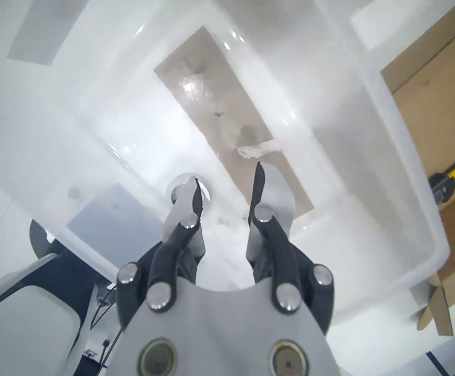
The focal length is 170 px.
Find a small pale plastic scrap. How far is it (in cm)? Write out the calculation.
Location: (259, 149)
Edges: (239, 154), (283, 144)
Size in the image = √((283 - 239)² + (154 - 144)²) = 45 px
Actual size ≈ 4.6 cm
Depth = focal length · actual size / size in the image = 170 · 4.6 / 45 = 17.4 cm
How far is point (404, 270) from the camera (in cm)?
23.3
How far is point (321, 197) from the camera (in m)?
0.193
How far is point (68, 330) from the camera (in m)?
0.295
